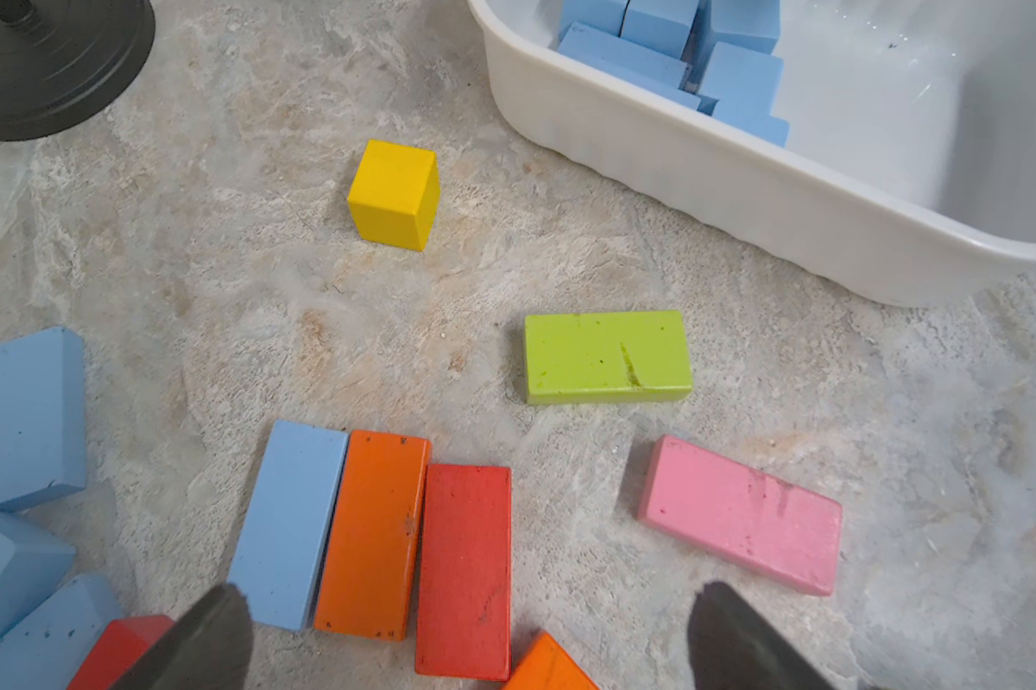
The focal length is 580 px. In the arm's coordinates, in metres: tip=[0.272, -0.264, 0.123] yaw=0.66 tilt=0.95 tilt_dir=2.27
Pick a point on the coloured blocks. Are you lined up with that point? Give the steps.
Coloured blocks: pixel (465, 563)
Going straight down, the gripper lands at: (489, 597)
Offset right in the picture ≈ -0.008 m
Offset up in the picture ≈ 0.010 m
Picture right, in the arm's axes = (cos(yaw), sin(yaw)) = (cos(0.66), sin(0.66)) = (0.790, 0.613)
Picture up, in the arm's axes = (-sin(yaw), cos(yaw)) = (-0.613, 0.790)
Move = offset right × picture right + offset up × picture up = -0.008 × (0.790, 0.613) + 0.010 × (-0.613, 0.790) = (-0.012, 0.003) m
Goal = tip + move = (0.272, -0.264) + (-0.012, 0.003) = (0.260, -0.261) m
Distance to move = √((-0.012)² + 0.003²) = 0.012 m
Lined up (within 0.02 m)? 0.012 < 0.02, so yes
